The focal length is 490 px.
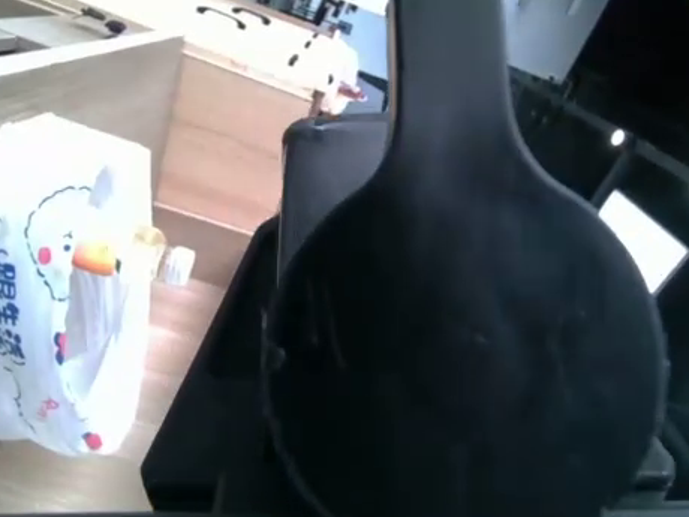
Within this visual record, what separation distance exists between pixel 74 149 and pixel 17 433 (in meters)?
0.321

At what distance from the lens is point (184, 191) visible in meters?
0.945

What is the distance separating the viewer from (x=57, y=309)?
0.397 m

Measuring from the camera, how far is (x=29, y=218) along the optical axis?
0.378 m

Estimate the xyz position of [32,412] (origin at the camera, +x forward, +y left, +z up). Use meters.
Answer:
(0.468, 0.309, -0.153)

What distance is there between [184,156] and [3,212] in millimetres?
565

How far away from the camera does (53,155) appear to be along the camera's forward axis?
1.254ft

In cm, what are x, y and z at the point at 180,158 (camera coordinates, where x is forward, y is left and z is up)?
(91.7, 31.2, 19.2)

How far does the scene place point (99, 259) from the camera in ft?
1.484

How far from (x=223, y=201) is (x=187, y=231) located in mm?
93

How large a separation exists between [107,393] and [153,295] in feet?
1.279

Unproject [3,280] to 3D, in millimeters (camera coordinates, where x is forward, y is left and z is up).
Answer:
(393, 284, -19)

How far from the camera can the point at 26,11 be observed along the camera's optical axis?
2.466 feet

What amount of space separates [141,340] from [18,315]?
0.190m

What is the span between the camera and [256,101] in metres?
0.877

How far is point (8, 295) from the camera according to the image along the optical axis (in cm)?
39.8

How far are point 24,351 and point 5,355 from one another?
2.7cm

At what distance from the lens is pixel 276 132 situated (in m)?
0.899
